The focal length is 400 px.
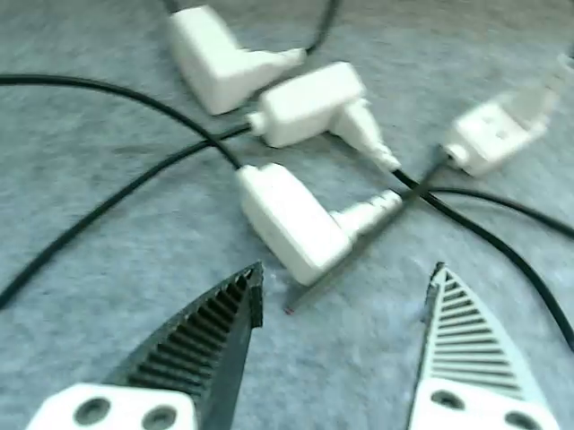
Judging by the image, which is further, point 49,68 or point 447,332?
point 49,68

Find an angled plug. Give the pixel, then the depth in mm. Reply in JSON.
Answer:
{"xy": [220, 58], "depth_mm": 191}

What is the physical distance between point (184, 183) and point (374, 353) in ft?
0.380

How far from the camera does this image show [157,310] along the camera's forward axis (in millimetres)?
168

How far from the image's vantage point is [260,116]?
193 mm

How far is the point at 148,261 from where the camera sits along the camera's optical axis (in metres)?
0.176

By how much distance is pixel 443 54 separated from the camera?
0.258 metres

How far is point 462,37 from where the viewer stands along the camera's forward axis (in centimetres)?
26.7

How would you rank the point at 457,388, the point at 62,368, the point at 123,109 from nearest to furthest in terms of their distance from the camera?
1. the point at 457,388
2. the point at 62,368
3. the point at 123,109

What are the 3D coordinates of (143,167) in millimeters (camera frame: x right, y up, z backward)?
(-68, 23, -194)

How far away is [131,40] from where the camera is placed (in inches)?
8.85

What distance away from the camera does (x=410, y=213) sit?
20.4cm

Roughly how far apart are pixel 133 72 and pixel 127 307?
12.6 cm

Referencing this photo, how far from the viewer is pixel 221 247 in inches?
7.21

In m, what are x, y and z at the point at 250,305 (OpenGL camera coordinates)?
(-0.010, -0.026, -0.118)

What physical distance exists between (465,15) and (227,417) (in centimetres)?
29.1

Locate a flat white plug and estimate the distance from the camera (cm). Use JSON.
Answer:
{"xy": [289, 225], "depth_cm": 16.1}

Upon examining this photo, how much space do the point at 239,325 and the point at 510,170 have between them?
7.42 inches
